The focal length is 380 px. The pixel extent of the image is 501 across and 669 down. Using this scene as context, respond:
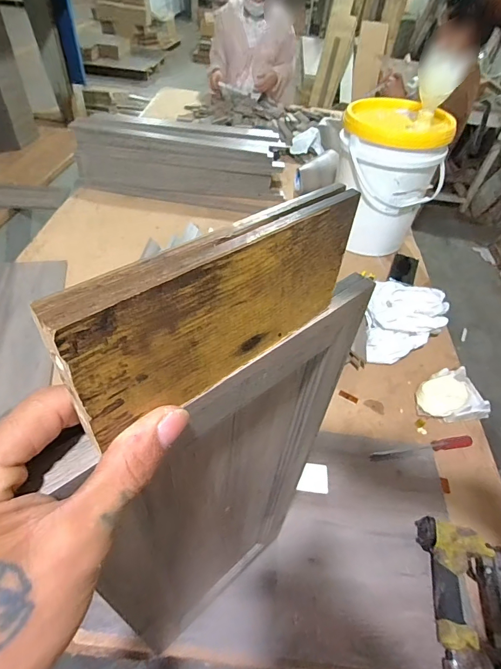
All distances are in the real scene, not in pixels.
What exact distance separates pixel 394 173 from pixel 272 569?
38.77 inches

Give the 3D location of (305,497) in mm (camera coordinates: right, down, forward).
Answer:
(99, 294, 679)

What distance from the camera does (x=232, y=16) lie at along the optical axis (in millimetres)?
1927

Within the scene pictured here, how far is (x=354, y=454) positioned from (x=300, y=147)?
4.526 feet

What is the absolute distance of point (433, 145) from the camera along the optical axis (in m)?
1.035

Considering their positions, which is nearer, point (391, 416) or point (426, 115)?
point (391, 416)

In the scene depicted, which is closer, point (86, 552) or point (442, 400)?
point (86, 552)

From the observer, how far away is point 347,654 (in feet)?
1.794

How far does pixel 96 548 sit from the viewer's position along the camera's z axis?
13.8 centimetres

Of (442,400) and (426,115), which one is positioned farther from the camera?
(426,115)

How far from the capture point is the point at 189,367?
167 millimetres

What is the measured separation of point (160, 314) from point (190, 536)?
0.271 meters

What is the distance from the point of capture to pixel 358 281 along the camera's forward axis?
10.39 inches

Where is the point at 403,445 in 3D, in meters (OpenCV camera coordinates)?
(0.314, 0.226, 0.774)

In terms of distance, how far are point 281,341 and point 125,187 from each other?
53.27 inches

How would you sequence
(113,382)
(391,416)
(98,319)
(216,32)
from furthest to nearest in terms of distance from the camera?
(216,32) > (391,416) > (113,382) > (98,319)

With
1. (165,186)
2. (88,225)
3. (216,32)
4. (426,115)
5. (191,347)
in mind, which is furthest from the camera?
(216,32)

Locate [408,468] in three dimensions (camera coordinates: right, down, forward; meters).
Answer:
(0.311, 0.262, 0.741)

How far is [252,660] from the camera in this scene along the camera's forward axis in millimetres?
537

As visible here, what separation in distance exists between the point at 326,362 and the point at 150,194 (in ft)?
4.267

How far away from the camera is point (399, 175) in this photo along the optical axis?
1.032 metres

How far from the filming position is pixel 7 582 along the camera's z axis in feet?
0.400

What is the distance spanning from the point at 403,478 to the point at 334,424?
165 millimetres
